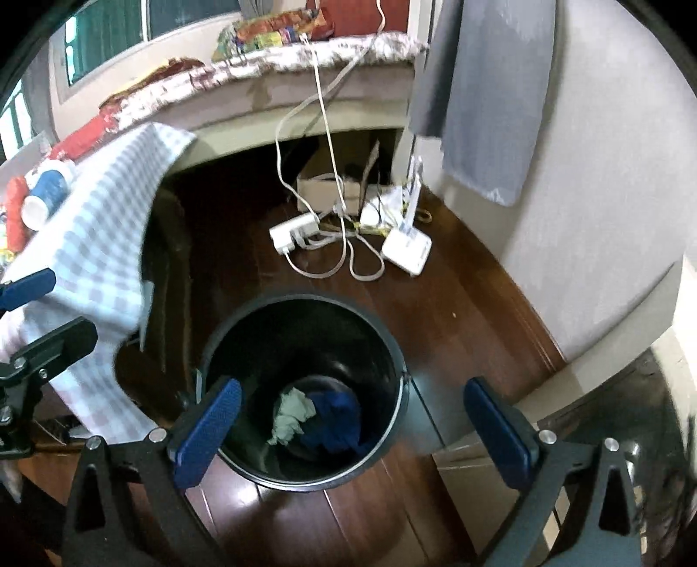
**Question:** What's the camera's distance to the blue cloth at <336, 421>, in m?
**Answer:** 0.443 m.

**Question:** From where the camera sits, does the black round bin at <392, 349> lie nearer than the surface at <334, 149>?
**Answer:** Yes.

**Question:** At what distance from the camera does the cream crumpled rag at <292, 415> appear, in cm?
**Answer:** 43.8 cm.

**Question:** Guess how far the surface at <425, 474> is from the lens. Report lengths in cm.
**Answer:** 40.9 cm.

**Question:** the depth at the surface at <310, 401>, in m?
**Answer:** 0.476 m.

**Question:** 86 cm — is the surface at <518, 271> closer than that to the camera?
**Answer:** Yes.

